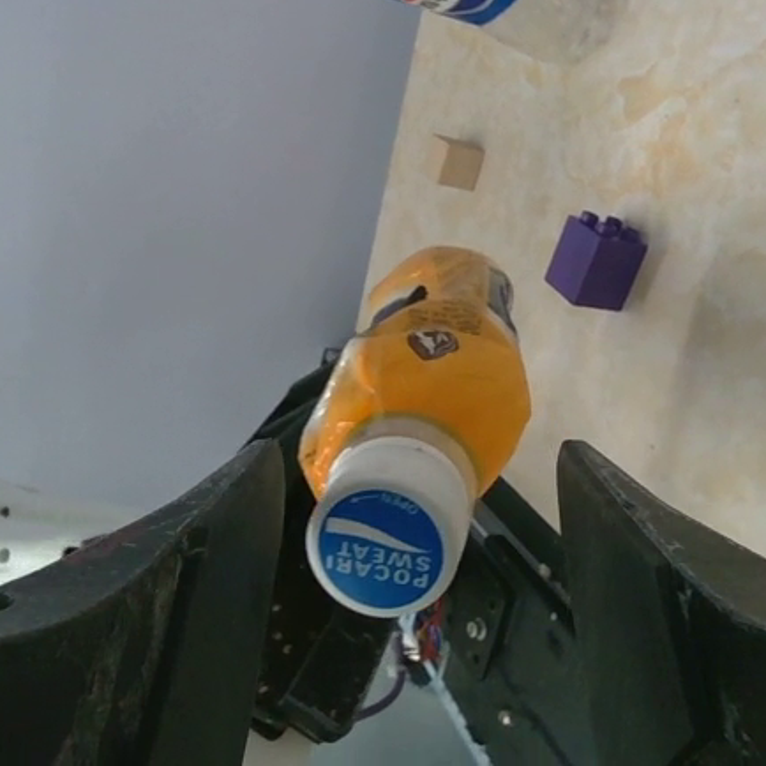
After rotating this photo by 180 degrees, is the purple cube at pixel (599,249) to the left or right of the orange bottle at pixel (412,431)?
left

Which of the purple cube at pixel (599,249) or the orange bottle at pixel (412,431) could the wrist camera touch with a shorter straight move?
the orange bottle

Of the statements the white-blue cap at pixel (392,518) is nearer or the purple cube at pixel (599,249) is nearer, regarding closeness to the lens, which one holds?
the white-blue cap is nearer

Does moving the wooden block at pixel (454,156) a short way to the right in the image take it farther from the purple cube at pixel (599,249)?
no

